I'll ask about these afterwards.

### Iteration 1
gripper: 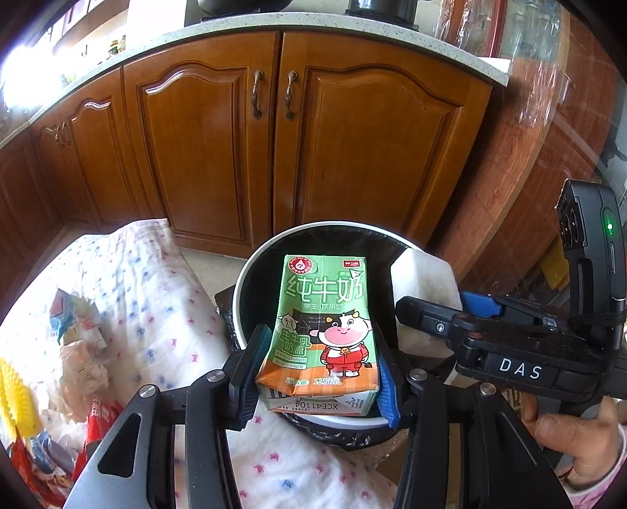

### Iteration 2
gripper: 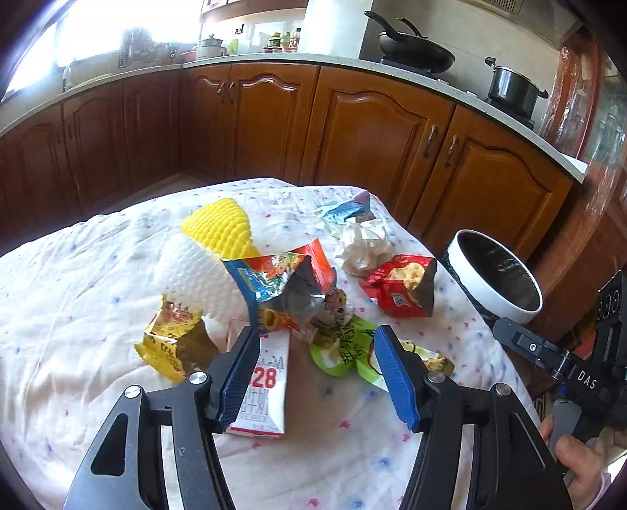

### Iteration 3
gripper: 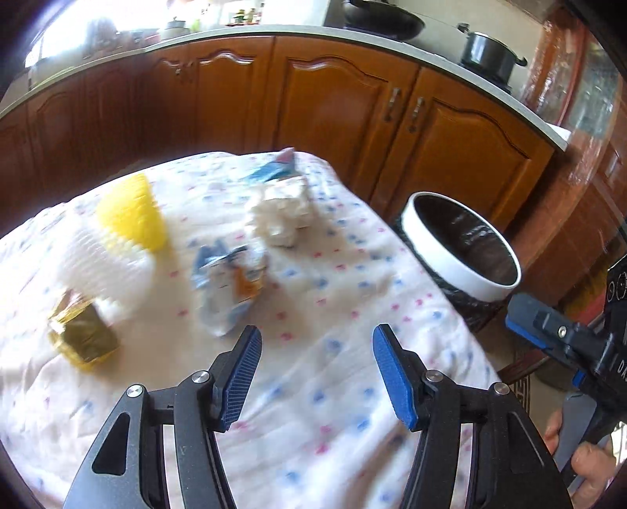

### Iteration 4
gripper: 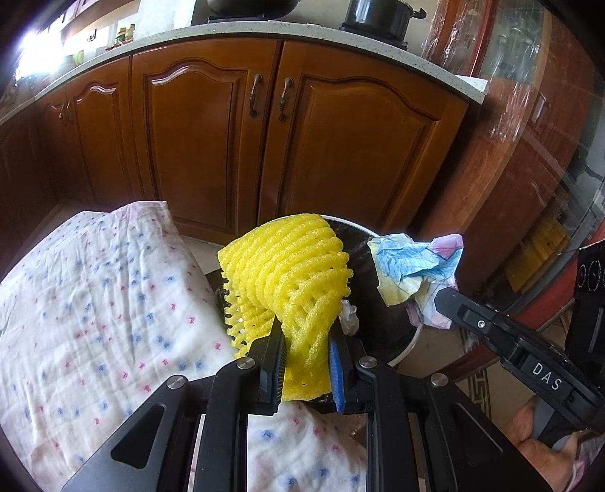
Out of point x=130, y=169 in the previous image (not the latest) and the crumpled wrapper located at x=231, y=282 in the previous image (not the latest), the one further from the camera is point x=130, y=169 in the previous image (not the latest).
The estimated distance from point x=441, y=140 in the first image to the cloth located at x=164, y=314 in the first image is 22.9 inches.
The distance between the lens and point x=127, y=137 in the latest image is 20.9 inches.
